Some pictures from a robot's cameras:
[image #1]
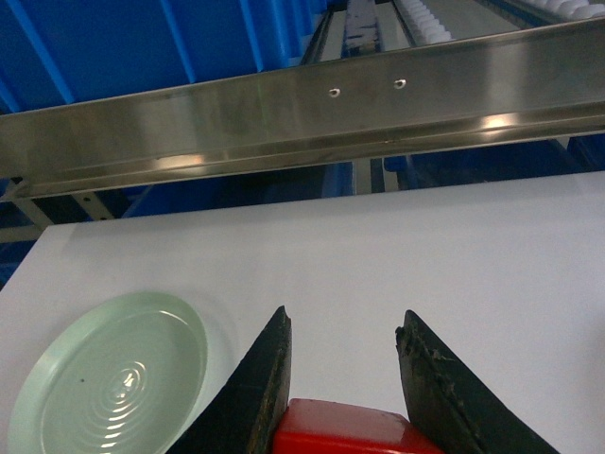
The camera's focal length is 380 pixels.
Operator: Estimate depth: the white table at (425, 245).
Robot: The white table at (425, 245) sits about 403 mm away.
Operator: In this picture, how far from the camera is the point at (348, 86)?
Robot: 338 mm, roughly.
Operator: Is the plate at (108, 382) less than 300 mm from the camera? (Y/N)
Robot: N
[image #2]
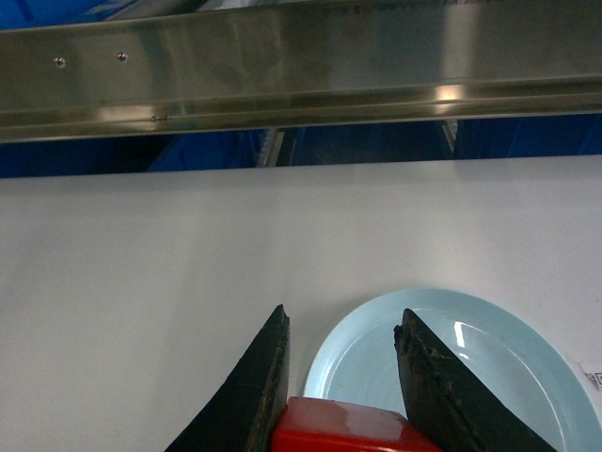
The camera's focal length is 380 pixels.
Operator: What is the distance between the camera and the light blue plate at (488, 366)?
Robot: It's roughly 268 mm from the lens.
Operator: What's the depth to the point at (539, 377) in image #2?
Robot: 258 mm or so.
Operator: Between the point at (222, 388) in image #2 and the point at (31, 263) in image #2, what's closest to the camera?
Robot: The point at (222, 388) in image #2 sits closer.
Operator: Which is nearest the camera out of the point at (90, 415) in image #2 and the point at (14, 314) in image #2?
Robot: The point at (90, 415) in image #2 is closest.
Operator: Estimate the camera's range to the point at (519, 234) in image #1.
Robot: Around 390 mm.
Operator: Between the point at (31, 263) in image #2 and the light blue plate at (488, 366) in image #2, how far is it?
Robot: approx 437 mm
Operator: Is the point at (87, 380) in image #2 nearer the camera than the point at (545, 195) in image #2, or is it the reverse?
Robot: The point at (87, 380) in image #2 is closer.
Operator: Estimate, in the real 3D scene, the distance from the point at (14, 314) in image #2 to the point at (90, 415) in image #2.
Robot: My estimate is 143 mm.
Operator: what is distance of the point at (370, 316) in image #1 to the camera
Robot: The depth is 359 mm.
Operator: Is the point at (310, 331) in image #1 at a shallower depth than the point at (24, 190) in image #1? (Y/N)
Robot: Y
